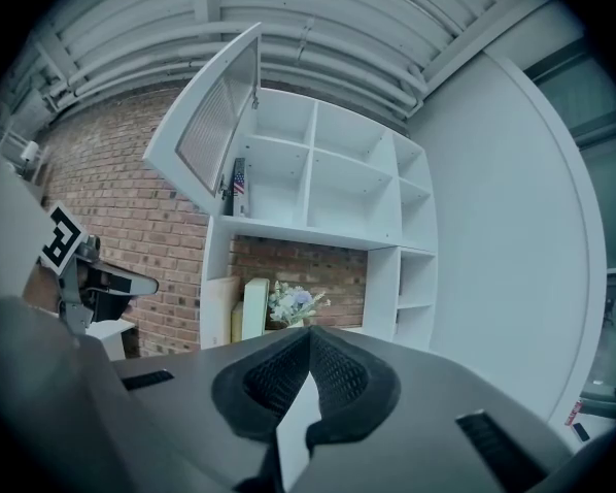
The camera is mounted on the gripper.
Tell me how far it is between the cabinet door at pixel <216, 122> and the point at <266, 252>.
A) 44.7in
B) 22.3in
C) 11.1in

B

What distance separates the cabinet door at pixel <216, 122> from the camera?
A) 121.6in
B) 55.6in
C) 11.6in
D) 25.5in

C

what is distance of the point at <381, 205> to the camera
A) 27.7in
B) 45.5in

A

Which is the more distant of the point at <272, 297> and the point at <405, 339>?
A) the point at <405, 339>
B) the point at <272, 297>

A

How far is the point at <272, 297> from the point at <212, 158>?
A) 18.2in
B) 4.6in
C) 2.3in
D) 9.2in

A

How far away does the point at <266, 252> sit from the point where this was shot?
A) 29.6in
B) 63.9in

A

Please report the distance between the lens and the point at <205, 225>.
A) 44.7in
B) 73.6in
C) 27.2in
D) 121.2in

C

